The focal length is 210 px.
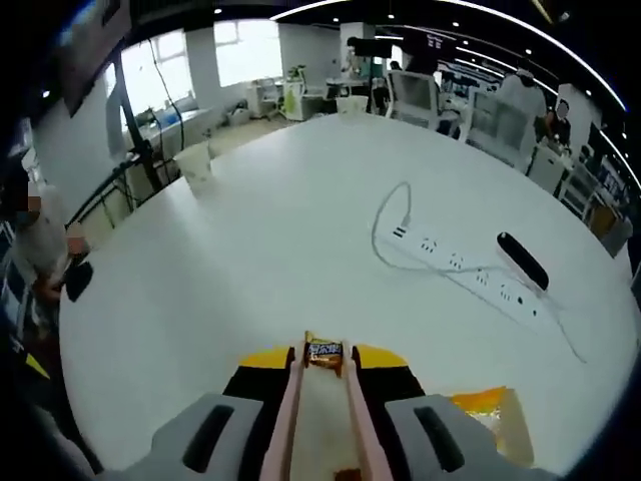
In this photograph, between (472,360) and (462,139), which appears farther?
(462,139)

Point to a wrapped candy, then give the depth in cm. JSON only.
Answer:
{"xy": [325, 353], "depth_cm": 11.6}

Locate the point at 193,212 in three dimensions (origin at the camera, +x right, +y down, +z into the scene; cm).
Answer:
(-22.9, -6.2, 31.9)

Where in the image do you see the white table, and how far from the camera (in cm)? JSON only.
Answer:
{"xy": [280, 251], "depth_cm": 25.3}

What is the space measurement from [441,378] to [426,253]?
150 millimetres

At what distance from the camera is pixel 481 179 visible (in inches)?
15.03

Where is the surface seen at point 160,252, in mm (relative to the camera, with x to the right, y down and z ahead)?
(-255, 6, 260)

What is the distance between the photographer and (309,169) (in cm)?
39.0

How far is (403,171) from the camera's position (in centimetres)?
38.2

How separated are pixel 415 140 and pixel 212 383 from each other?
0.686 metres

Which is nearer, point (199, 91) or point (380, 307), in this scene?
point (380, 307)

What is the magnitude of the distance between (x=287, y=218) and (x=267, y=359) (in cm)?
22.8

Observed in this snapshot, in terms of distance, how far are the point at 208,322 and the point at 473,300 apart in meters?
0.292

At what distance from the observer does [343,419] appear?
0.427ft

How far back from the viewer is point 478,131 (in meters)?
0.961

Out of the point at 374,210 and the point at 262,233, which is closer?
the point at 262,233

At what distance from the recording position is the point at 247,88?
321.3 cm

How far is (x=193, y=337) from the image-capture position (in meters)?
0.178

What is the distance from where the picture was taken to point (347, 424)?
127mm
